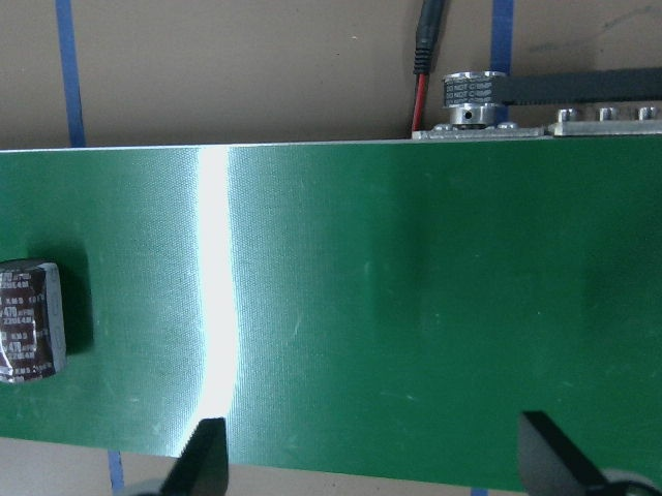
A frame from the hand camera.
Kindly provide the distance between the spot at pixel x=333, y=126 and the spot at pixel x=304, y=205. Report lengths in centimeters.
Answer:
7.2 cm
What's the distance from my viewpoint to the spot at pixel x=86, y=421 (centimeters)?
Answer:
24.2 cm
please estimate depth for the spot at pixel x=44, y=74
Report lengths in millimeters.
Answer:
280 mm
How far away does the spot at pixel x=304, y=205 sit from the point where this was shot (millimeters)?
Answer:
203 mm
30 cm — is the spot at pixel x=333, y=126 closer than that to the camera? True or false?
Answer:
true
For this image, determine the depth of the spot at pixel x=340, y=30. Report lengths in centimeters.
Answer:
24.7 cm
